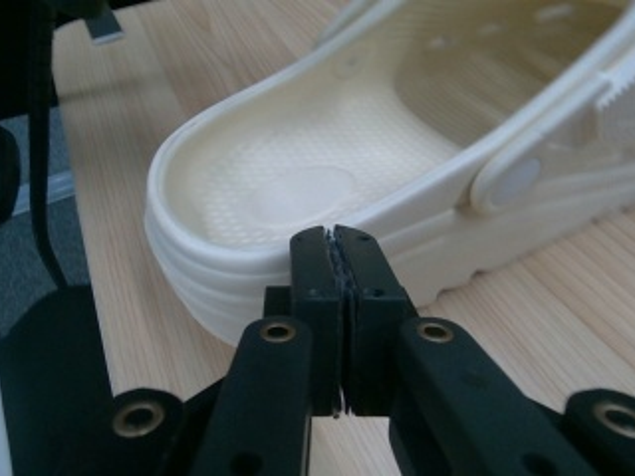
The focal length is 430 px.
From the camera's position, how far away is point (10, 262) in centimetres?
92.8

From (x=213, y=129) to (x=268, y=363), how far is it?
0.136 m

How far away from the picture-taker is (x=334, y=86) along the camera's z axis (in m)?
0.203

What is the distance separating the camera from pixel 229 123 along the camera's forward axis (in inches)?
7.13

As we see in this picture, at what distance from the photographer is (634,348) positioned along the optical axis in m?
0.149

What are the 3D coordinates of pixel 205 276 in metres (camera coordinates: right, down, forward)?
(-0.031, 0.011, 0.119)

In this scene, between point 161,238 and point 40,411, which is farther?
point 40,411

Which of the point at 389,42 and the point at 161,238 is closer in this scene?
the point at 161,238

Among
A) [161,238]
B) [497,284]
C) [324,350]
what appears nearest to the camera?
[324,350]

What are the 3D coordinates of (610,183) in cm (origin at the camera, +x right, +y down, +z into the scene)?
(10.9, -2.0, 16.7)

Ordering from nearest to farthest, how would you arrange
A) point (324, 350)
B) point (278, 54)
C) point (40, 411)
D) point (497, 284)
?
point (324, 350)
point (497, 284)
point (40, 411)
point (278, 54)

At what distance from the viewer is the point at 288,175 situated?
18.5 cm

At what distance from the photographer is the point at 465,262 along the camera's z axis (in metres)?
0.154

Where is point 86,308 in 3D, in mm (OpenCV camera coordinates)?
(-139, 42, 250)

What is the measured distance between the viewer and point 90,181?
8.01 inches

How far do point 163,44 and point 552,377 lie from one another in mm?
282

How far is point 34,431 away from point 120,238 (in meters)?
0.103

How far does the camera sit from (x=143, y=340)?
153mm

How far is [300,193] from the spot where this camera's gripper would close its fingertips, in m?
0.073

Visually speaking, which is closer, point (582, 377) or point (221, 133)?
point (582, 377)

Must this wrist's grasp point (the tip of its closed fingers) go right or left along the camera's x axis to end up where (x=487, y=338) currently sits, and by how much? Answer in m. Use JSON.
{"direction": "right", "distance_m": 0.056}

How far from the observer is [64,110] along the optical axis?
0.785ft

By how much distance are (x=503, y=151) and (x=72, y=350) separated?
0.230 metres

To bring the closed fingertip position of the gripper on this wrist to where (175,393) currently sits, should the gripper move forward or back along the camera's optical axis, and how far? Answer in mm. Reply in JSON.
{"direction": "forward", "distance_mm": 27}

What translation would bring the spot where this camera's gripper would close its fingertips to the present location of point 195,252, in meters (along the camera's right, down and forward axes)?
(-0.036, -0.002, 0.005)

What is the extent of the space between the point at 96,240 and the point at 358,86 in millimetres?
139

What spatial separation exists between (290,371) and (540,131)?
0.274 feet
